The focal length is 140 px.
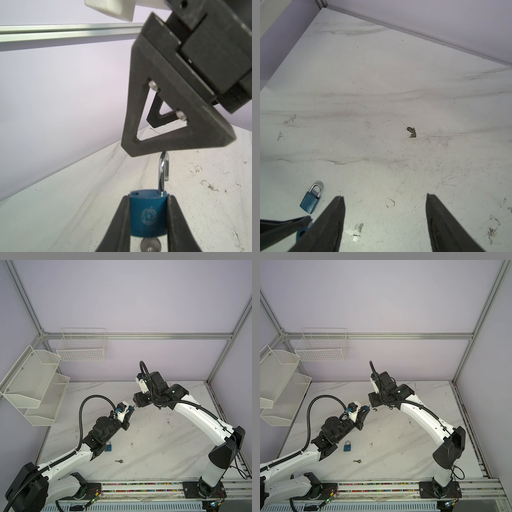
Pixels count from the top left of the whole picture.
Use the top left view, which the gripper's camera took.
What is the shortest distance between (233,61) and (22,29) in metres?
0.465

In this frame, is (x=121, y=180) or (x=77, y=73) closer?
(x=121, y=180)

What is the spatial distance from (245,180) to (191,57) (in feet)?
1.485

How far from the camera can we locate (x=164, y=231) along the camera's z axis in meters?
0.085

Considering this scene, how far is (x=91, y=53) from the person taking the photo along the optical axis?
483 millimetres

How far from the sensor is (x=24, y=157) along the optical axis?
0.502 m

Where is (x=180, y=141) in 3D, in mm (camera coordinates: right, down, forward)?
(34, 9, 83)

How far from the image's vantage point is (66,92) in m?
0.489

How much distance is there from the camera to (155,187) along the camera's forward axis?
0.398 meters

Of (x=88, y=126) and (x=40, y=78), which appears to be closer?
(x=40, y=78)

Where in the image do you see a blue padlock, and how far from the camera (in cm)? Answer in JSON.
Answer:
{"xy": [147, 215], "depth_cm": 8.7}

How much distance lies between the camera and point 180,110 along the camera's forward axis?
0.075 m

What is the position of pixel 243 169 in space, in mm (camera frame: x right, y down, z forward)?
(354, 124, 376)

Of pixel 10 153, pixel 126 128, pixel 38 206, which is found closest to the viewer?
pixel 126 128

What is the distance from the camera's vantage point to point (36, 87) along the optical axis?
0.450 m

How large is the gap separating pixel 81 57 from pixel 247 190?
0.599 m

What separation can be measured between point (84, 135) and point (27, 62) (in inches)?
10.31

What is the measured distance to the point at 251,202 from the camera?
11.82 inches
